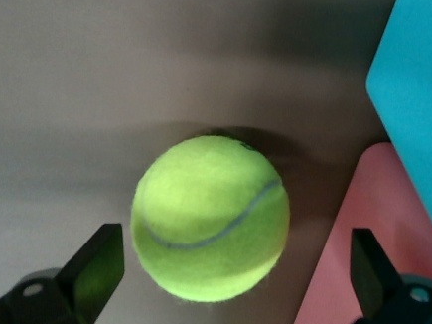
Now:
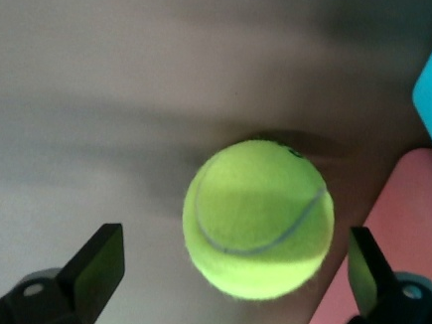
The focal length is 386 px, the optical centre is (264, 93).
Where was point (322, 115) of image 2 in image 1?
[277, 109]
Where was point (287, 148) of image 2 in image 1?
[239, 142]
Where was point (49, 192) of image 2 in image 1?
[0, 198]
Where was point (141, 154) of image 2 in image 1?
[94, 155]
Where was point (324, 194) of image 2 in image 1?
[276, 185]
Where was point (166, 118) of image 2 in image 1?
[116, 115]
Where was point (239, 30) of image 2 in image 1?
[183, 20]
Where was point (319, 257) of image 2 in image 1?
[273, 252]
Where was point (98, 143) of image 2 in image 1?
[49, 144]
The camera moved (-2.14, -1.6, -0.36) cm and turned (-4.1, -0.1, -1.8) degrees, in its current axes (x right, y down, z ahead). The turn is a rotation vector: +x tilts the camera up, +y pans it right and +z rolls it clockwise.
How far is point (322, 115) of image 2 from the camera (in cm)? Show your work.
In image 1: (277, 109)
Lens distortion: small
Without the rotation = (277, 109) rotated by (4.1, 0.1, 1.8) degrees = (278, 82)
Disparity in x = 278 - 322 = -44 px
Pixels from centre = 278 - 264 = 14 px
Depth = (focal length * move right - pixels from centre * move ahead) / disparity = (386 * (-2.14) - 14 * (-0.36)) / (-44) = (-826.04 - (-5.04)) / (-44) = -821 / (-44) = 18.7 cm
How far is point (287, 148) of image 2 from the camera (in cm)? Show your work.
In image 1: (239, 142)
Lens distortion: small
Without the rotation = (239, 142) rotated by (4.1, 0.1, 1.8) degrees = (239, 113)
Disparity in x = 239 - 287 = -48 px
Pixels from centre = 239 - 264 = -25 px
Depth = (focal length * move right - pixels from centre * move ahead) / disparity = (386 * (-2.14) - (-25) * (-0.36)) / (-48) = (-826.04 - 9) / (-48) = -835.04 / (-48) = 17.4 cm
